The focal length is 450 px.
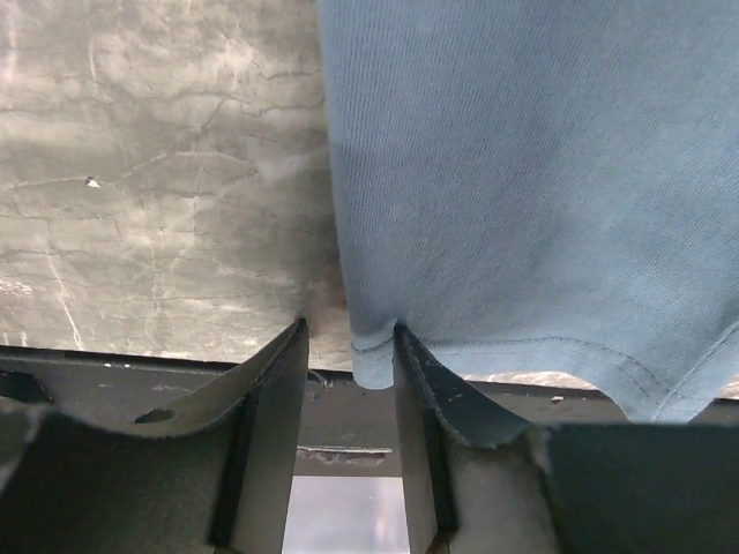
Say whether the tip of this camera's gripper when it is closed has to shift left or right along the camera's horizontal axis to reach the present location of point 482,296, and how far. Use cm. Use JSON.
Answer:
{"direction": "right", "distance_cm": 3.9}

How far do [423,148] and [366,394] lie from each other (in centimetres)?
12.3

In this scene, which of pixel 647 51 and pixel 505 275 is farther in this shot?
pixel 505 275

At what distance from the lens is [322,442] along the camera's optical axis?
221 mm

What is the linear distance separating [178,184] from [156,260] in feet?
0.096

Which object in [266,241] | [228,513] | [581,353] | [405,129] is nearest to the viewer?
[228,513]

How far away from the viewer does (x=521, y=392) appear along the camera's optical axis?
0.196 meters

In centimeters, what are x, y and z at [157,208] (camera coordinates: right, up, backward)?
(-5.0, 1.7, -10.6)

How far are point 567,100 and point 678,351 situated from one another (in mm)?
98

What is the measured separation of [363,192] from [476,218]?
0.029 metres

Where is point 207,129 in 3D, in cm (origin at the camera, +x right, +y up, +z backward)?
(-3.2, 3.0, -9.0)

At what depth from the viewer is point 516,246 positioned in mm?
116

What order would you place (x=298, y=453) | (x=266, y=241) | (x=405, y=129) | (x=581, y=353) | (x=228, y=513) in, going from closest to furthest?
(x=228, y=513), (x=405, y=129), (x=266, y=241), (x=581, y=353), (x=298, y=453)

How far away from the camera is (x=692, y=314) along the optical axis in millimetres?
129

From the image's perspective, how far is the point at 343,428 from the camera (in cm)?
21.2

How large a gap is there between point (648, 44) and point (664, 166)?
30mm

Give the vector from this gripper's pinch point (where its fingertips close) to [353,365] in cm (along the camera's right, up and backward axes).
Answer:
(0.1, -1.3, -1.2)

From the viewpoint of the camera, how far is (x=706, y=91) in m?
0.083

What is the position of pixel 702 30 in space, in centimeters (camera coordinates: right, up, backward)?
(5.6, 4.2, -7.5)

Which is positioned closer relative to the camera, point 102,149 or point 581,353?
point 102,149

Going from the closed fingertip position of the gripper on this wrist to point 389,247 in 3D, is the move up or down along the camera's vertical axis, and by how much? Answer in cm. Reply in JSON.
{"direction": "up", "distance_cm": 2.6}

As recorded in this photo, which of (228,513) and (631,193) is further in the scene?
(631,193)

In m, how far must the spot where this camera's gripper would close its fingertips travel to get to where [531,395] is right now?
0.098

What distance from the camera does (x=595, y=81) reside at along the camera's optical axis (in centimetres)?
8.3

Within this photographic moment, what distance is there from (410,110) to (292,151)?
1.03 inches

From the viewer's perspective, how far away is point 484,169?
98 mm

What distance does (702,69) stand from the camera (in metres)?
0.080
